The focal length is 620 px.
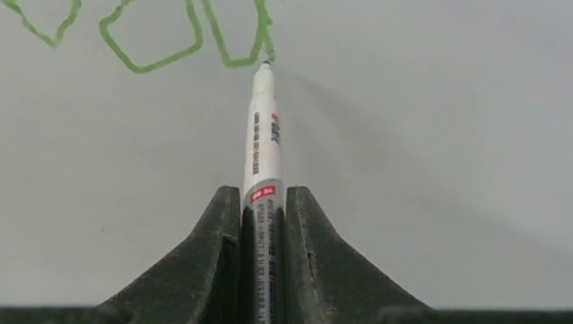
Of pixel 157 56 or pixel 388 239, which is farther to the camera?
pixel 388 239

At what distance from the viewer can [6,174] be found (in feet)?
0.899

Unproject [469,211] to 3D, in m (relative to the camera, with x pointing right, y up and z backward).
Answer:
(0.079, -0.021, -0.269)

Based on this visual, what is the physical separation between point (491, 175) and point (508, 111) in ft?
0.097

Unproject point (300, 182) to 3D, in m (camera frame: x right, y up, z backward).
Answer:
(0.006, -0.009, -0.268)

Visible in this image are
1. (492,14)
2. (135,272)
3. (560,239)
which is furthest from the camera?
(135,272)

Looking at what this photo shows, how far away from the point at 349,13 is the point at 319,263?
15.2cm

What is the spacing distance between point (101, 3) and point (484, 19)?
144mm

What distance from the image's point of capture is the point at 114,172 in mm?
270

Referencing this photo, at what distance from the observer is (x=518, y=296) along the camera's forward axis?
29.2 cm

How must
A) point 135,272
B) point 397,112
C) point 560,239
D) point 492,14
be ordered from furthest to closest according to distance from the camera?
point 135,272
point 560,239
point 397,112
point 492,14

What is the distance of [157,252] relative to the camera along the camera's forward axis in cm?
29.1

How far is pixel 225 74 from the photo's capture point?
24.4cm

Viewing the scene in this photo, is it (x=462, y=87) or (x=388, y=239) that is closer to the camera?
(x=462, y=87)

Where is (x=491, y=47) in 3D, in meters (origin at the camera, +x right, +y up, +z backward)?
(0.077, 0.043, -0.232)

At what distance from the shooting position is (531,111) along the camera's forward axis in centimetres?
24.4

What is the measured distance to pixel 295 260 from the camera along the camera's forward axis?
0.329ft

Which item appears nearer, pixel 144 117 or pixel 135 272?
pixel 144 117

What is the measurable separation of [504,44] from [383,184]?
0.246 ft

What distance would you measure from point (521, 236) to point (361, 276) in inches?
8.07

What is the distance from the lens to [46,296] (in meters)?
0.310

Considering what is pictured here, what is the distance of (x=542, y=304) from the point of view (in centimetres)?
29.4

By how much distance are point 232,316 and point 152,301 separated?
12 mm
